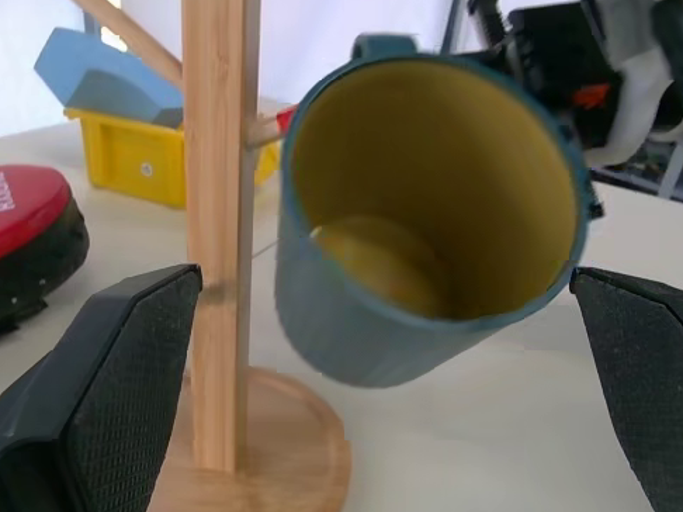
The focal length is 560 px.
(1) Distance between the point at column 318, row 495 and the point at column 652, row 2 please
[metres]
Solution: I get 0.237 metres.
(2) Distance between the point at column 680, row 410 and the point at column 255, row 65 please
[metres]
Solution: I get 0.159 metres.
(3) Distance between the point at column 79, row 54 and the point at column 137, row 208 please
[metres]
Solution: I get 0.147 metres.
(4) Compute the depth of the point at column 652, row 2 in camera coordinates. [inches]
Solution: The point at column 652, row 2 sits about 6.5 inches away.
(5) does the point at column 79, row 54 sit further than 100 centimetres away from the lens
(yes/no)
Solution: no
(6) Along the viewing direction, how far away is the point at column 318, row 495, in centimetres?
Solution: About 26.1 centimetres from the camera.
